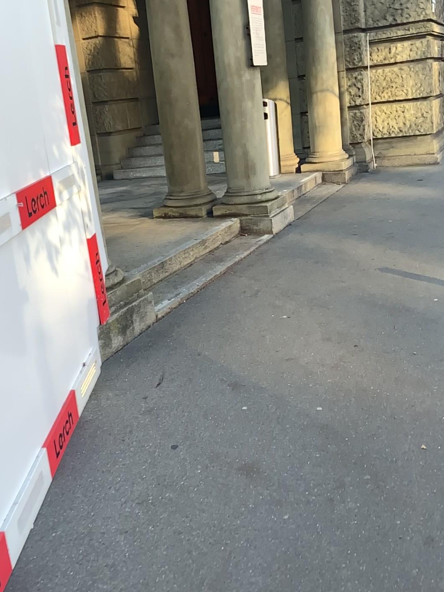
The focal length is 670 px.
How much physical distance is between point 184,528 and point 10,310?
98 cm

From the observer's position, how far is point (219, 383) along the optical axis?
133 inches

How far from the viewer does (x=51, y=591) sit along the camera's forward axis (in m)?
2.10

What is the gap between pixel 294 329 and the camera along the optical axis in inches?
156

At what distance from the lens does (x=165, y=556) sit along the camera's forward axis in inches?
86.8

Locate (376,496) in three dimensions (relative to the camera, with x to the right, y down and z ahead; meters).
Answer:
(0.54, 0.69, 2.41)

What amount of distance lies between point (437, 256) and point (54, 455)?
3277 millimetres

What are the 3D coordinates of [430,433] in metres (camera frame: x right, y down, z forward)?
(0.83, 0.55, 2.77)

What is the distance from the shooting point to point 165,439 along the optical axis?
2897 millimetres

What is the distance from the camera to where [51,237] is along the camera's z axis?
9.81 ft

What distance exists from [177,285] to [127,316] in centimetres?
80

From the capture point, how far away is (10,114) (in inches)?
99.9

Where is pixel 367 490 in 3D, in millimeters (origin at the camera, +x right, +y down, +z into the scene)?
(512, 684, 2451)

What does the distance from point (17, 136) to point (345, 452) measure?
1.79 meters

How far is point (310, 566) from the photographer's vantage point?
2119 millimetres

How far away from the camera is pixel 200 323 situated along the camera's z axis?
419cm

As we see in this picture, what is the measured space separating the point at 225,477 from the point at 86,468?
0.57 m
